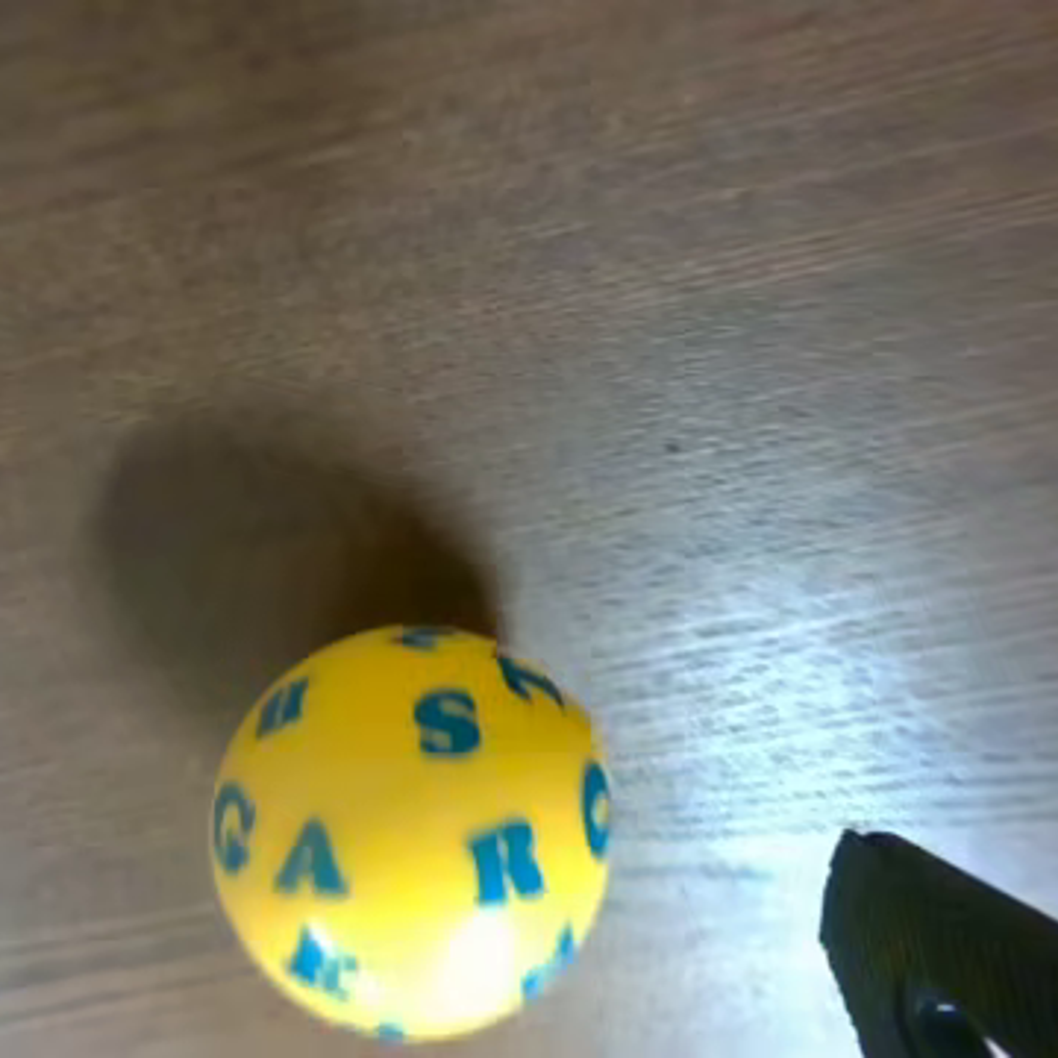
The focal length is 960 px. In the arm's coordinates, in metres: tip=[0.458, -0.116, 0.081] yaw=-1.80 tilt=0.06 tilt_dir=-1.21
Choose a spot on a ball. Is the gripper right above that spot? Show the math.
Ball: pixel (412, 797)
Going straight down, the gripper lands at: (371, 531)
Offset right in the image ≈ 0.004 m
Offset up in the image ≈ -0.018 m
Image right, in the arm's axes = (cos(yaw), sin(yaw)) = (cos(-1.80), sin(-1.80)) = (-0.227, -0.974)
Image up, in the arm's axes = (-sin(yaw), cos(yaw)) = (0.974, -0.227)
Move = offset right × image right + offset up × image up = 0.004 × (-0.227, -0.974) + (-0.018) × (0.974, -0.227) = (-0.018, 0.000) m
Target = tip + move = (0.458, -0.116) + (-0.018, 0.000) = (0.440, -0.116) m
Distance to move = √((-0.018)² + 0.000²) = 0.018 m
Lined up (within 0.02 m)? 0.018 < 0.02, so yes
